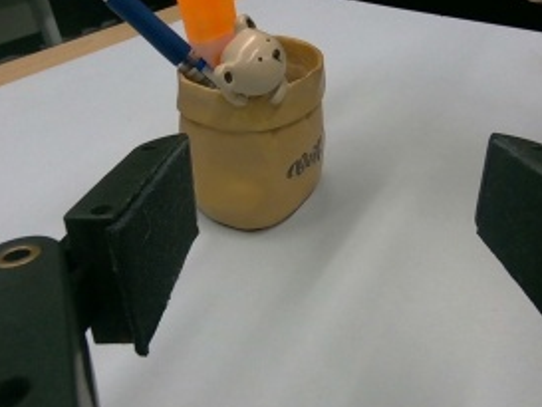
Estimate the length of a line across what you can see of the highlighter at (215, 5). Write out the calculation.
True span ≈ 2.6 cm
Opposite edges: (182, 14), (234, 1)
Apparent span = √((234 - 182)² + (14 - 1)²) = 54 px
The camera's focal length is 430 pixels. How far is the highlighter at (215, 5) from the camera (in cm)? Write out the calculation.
Distance from the camera = focal length · true span / apparent span = 430 · 2.6 / 54 = 20.7 cm
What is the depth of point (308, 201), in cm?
25.1
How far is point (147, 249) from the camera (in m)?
0.081
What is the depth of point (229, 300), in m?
0.197
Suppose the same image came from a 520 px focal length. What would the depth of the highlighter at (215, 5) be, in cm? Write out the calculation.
Distance from the camera = focal length · true span / apparent span = 520 · 2.6 / 54 = 25.0 cm
